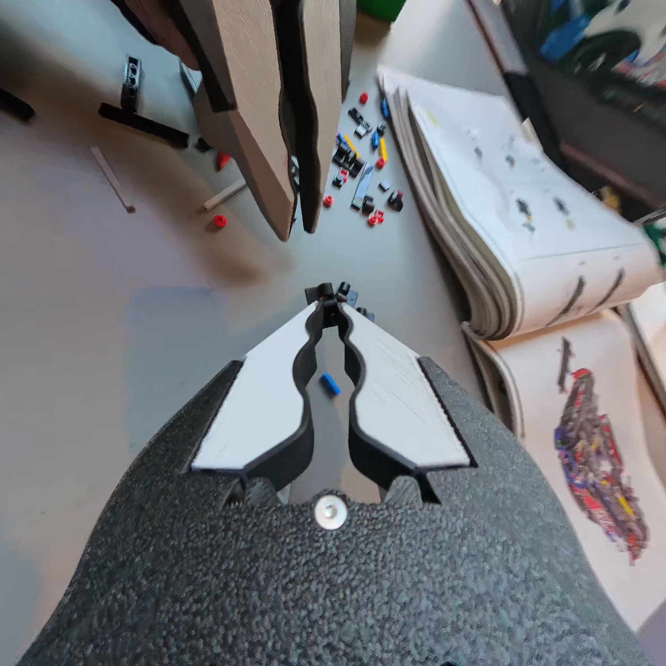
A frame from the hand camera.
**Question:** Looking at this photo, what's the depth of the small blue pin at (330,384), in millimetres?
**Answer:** 176 millimetres.

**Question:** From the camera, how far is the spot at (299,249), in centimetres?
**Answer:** 19.5 centimetres.

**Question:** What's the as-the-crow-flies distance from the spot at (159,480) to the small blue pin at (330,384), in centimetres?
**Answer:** 12.1 centimetres.

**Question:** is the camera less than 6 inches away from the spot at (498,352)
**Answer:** No.

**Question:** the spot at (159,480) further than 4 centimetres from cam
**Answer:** Yes.

